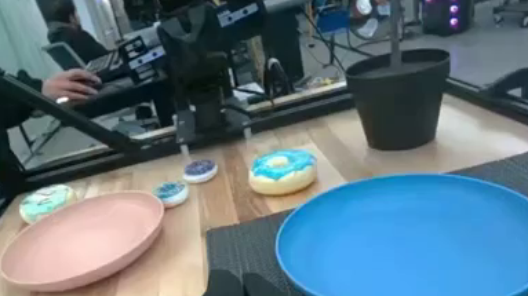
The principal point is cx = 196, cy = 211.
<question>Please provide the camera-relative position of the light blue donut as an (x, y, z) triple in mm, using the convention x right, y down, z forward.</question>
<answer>119, -65, 528</answer>
